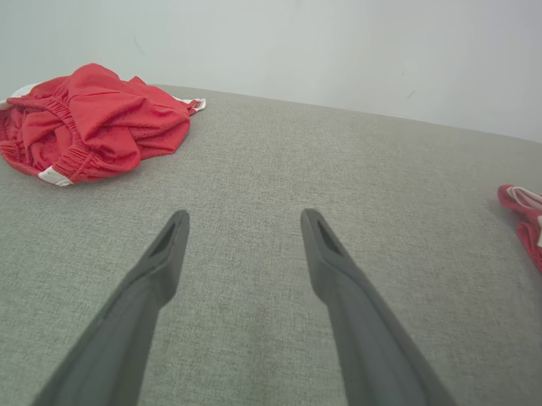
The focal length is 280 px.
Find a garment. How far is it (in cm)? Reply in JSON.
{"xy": [81, 124], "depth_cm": 22.8}
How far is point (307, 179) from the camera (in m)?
0.255
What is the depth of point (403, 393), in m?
0.051
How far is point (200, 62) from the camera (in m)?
0.575
